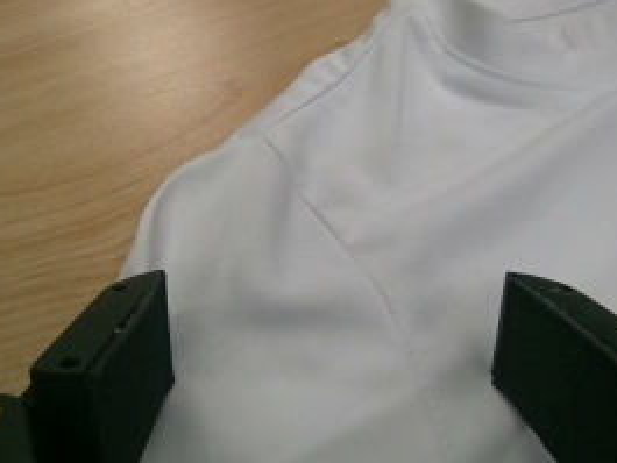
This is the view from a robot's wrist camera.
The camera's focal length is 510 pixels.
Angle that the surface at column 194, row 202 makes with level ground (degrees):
1
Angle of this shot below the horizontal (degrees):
55
